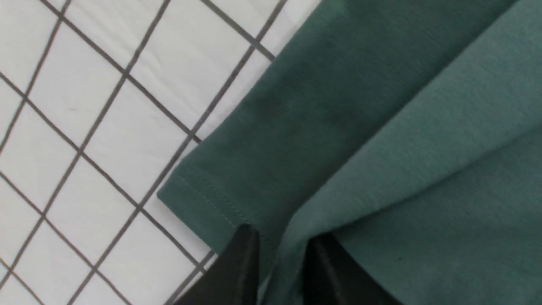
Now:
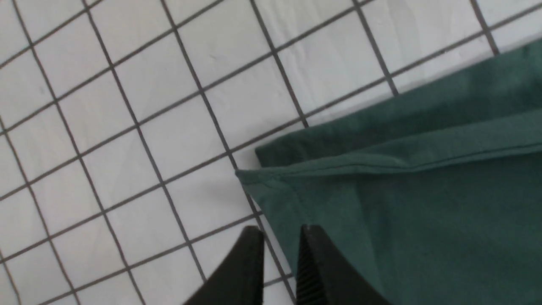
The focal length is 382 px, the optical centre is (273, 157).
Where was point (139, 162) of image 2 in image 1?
[63, 251]
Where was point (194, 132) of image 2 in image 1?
[95, 199]
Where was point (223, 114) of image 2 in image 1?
[112, 167]
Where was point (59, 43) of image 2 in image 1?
out of view
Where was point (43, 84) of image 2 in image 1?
out of view
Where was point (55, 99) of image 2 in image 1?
out of view
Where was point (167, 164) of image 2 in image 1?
[88, 243]
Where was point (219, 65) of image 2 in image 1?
[82, 115]
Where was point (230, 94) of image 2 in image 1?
[107, 142]
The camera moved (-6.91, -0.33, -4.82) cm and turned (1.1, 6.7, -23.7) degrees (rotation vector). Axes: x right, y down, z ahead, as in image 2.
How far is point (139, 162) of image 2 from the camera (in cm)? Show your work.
In image 1: (63, 251)
Lens distortion: small
Corrected for the turn = (63, 251) rotated by (-1.1, -6.7, 23.7) degrees = (-23, 157)
Parallax in x = -23 - 139 = -162 px
Pixels from centre = -23 - 273 = -296 px
Depth = (focal length * move right - pixels from centre * move ahead) / parallax = (382 * (-6.91) - (-296) * (-4.82)) / (-162) = (-2639.62 - 1426.72) / (-162) = -4066.34 / (-162) = 25.1 cm
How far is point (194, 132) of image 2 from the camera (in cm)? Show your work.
In image 1: (95, 199)
Lens distortion: small
Corrected for the turn = (95, 199) rotated by (-1.1, -6.7, 23.7) degrees = (35, 120)
Parallax in x = 35 - 194 = -159 px
Pixels from centre = 35 - 273 = -238 px
Depth = (focal length * move right - pixels from centre * move ahead) / parallax = (382 * (-6.91) - (-238) * (-4.82)) / (-159) = (-2639.62 - 1147.16) / (-159) = -3786.78 / (-159) = 23.8 cm
